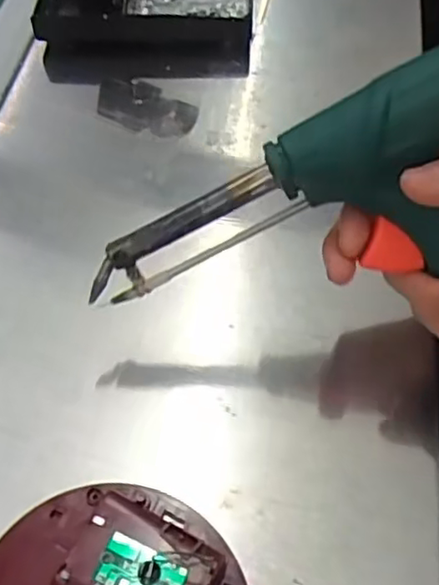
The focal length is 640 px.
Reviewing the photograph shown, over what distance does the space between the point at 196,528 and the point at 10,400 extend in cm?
11.7

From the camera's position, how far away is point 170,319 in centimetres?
41.0

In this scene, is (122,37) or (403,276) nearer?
(403,276)

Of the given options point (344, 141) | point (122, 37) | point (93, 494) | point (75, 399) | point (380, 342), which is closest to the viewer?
point (344, 141)

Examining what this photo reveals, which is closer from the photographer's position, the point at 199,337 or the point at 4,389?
the point at 4,389

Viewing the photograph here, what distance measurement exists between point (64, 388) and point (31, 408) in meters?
0.02

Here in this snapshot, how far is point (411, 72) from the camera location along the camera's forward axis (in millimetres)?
258

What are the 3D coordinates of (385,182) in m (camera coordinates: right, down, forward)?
(0.067, -0.045, 0.267)

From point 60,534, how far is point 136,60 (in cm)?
36.9

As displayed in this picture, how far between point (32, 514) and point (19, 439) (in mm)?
40

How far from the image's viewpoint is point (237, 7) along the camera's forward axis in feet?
1.69

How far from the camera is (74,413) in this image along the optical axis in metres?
0.32

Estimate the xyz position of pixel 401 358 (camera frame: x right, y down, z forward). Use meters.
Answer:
(0.105, 0.039, 0.379)

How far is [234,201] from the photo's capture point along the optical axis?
0.923 feet

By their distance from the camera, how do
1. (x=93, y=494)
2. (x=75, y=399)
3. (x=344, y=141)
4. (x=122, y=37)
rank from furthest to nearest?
(x=122, y=37)
(x=75, y=399)
(x=93, y=494)
(x=344, y=141)

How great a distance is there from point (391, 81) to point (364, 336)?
183mm

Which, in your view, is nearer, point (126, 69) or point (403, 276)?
point (403, 276)

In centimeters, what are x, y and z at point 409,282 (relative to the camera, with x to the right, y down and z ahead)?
(8.2, -0.4, 28.5)

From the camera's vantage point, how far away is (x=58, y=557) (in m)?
0.28

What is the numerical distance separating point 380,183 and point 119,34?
304 millimetres

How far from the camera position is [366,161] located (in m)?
0.26

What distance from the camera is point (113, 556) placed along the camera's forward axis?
26.3cm

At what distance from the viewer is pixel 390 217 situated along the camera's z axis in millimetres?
277
